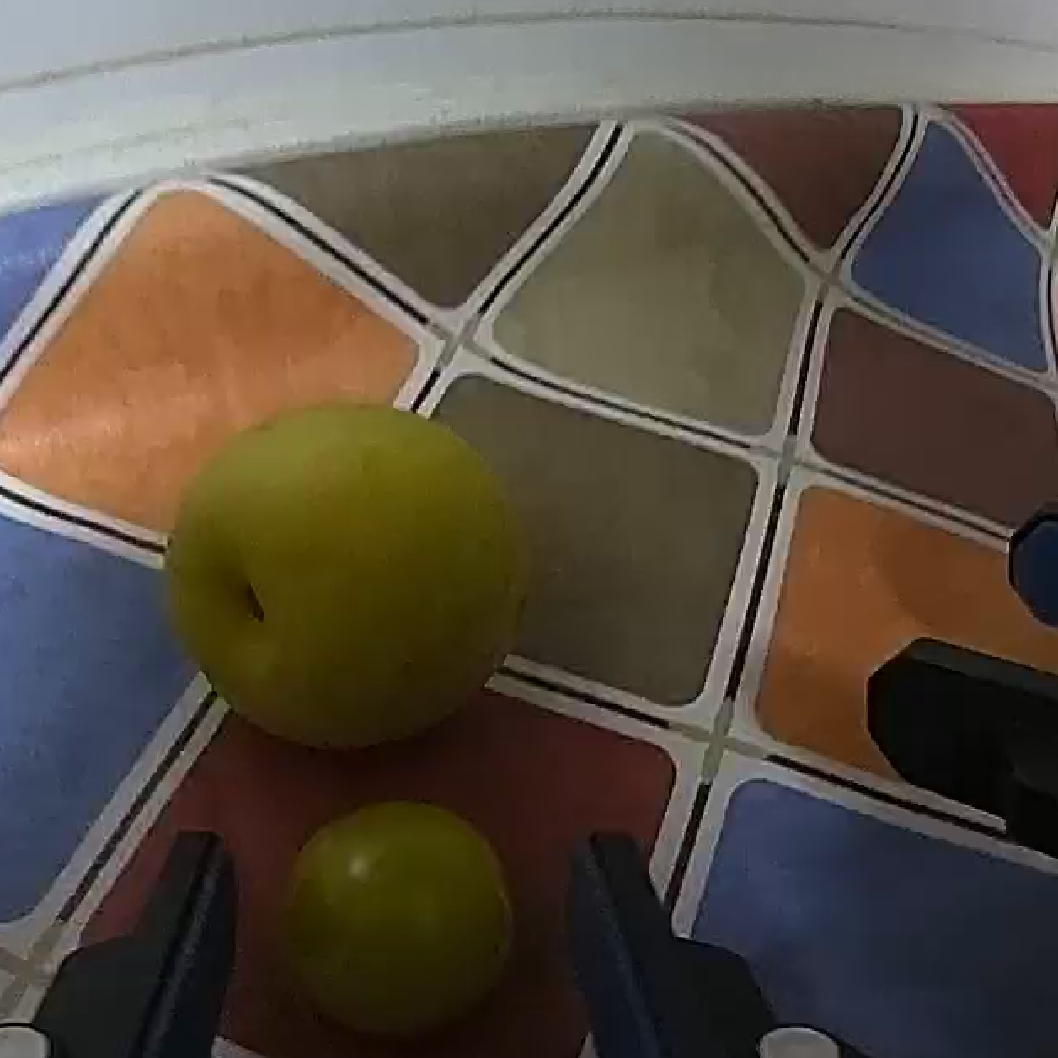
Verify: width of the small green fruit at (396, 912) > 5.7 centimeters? no
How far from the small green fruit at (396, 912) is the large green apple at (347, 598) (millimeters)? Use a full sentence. The direct distance between the large green apple at (347, 598) and the small green fruit at (396, 912) works out to 39 millimeters.
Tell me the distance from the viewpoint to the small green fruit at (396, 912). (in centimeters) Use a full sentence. The small green fruit at (396, 912) is at a depth of 11.5 centimeters.
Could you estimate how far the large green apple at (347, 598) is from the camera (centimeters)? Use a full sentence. The distance between the lens and the large green apple at (347, 598) is 12.8 centimeters.
